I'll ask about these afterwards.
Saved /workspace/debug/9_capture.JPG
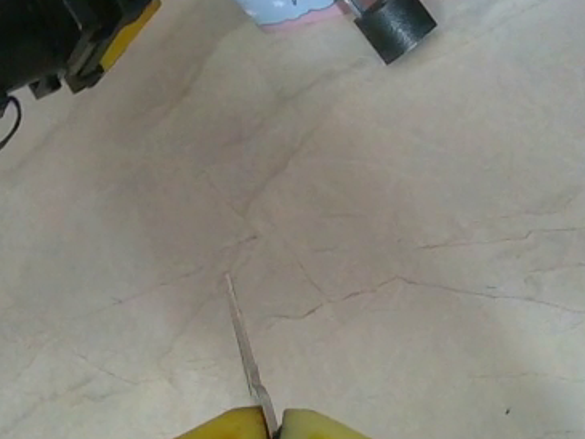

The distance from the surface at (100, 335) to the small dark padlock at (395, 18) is 24.2 centimetres.
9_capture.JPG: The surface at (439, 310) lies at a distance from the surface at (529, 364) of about 4.3 centimetres.
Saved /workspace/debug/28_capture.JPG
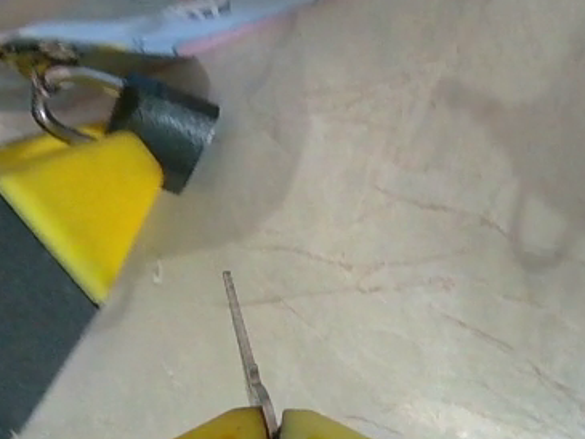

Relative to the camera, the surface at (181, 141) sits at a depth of 17.1 centimetres.
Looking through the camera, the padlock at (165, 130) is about 17.0 centimetres away.
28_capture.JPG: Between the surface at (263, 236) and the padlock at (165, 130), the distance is 4.0 centimetres.
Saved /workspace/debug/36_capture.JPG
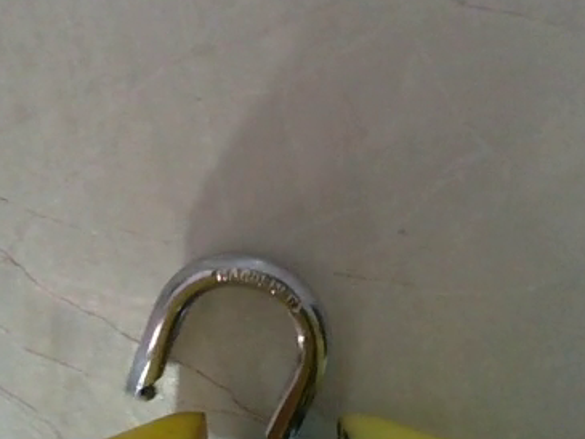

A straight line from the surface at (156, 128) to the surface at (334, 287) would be 3.5 centimetres long.
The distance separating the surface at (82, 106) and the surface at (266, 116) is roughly 2.8 centimetres.
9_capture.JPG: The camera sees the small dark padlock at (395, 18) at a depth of 30.3 centimetres.
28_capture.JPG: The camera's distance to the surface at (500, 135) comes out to 13.2 centimetres.
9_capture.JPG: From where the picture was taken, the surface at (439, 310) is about 28.4 centimetres away.
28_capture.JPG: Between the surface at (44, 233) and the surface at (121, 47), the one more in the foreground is the surface at (44, 233).
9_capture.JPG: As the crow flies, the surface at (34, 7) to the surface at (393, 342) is 21.9 centimetres.
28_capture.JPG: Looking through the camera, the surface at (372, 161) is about 15.3 centimetres away.
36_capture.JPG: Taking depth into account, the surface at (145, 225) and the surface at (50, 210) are 1.6 centimetres apart.
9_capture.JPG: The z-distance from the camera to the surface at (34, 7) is 27.0 centimetres.
